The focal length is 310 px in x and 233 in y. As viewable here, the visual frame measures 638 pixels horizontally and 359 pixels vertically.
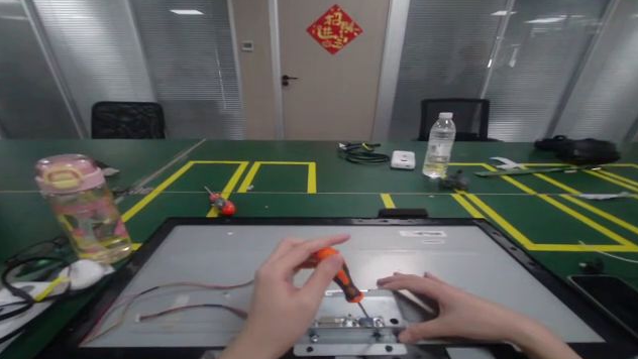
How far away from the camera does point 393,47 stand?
282.4 cm

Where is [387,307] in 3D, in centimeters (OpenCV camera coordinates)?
(8.0, 19.8, 35.7)

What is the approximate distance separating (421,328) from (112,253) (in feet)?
1.507

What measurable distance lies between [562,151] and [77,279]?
1.348m

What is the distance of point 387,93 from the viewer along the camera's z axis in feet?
10.185

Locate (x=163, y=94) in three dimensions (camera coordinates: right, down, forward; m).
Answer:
(-3.438, -2.499, 6.798)

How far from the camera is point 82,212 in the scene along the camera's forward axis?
41.7 cm

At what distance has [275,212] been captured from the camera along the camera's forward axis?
2.113ft

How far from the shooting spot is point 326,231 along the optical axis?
1.906ft

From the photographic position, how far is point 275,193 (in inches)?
30.05

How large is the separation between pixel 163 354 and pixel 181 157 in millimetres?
898

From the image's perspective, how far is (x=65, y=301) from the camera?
37.9cm

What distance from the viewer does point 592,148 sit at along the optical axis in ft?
3.406

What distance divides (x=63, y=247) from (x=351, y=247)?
483mm

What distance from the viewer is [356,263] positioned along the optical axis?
0.479 m

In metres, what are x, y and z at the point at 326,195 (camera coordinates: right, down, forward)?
(0.018, 0.051, 0.759)
